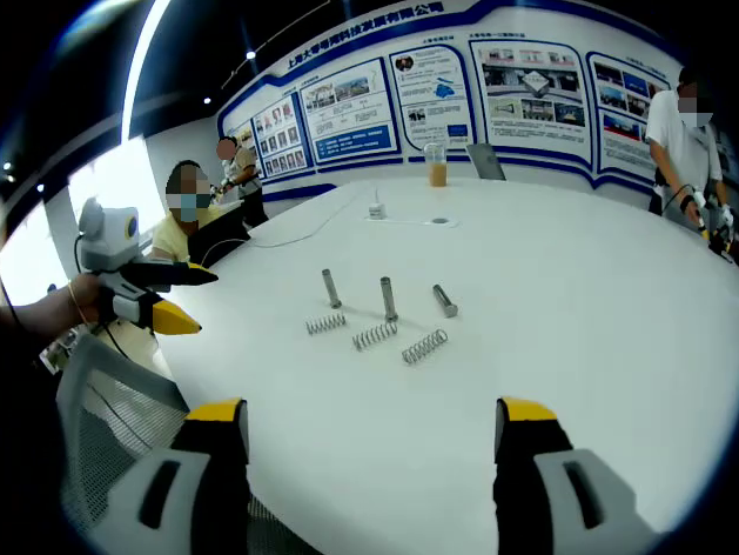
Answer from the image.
Of the pair the spot at [275, 302] and the springs seen at [376, 338], the one farther out is the spot at [275, 302].
From the lens, the table seen at [582, 265] is about 32 centimetres away.
The camera sees the spot at [342, 121] at a depth of 233 centimetres.
As far as I can tell, the spot at [391, 173] is 242 centimetres from the camera.
Seen from the camera, the spot at [525, 186] lies further off than the spot at [449, 407] by about 62 centimetres.
